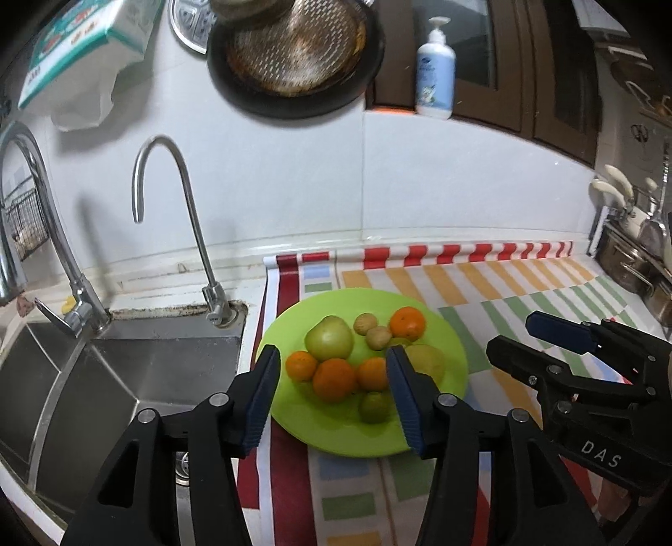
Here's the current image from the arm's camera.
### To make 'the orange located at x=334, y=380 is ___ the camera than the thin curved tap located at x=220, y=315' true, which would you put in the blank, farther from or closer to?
Closer to

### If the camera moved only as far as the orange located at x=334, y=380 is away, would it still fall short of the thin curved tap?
Yes

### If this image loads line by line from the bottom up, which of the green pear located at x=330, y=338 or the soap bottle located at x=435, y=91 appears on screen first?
The green pear

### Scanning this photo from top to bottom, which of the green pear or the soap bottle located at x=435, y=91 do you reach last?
The green pear

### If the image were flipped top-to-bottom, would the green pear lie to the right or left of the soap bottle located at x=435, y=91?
Left

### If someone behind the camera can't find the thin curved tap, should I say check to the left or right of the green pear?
Left

